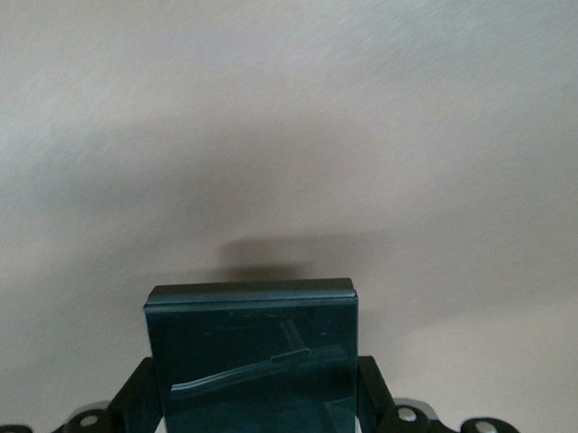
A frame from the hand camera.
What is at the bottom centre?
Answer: a dark, glossy panel, likely part of the gripper
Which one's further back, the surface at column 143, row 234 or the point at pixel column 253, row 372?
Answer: the surface at column 143, row 234
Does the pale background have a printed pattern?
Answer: No, it looks plain, with only soft shadows and a faint grain.
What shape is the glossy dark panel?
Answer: roughly rectangular
